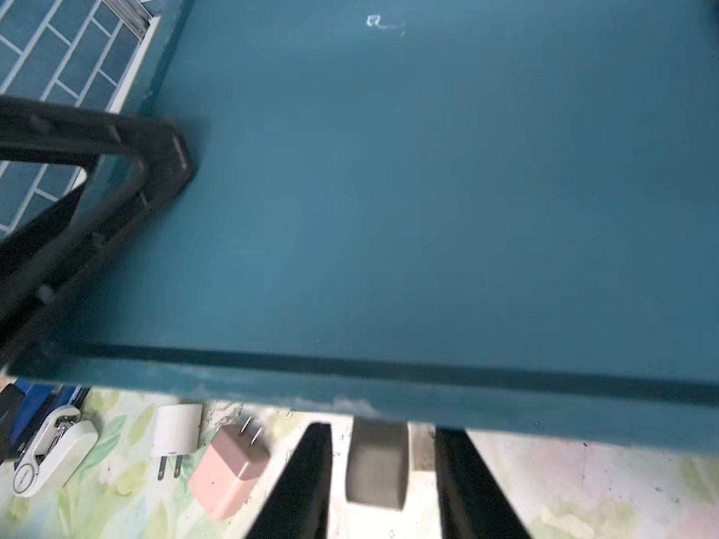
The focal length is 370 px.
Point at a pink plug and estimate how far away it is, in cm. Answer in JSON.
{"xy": [227, 471], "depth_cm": 26.7}
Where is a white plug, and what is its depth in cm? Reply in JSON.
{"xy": [176, 432], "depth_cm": 29.0}
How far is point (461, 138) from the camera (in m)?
0.086
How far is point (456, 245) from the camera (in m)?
0.076
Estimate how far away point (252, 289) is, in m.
0.086
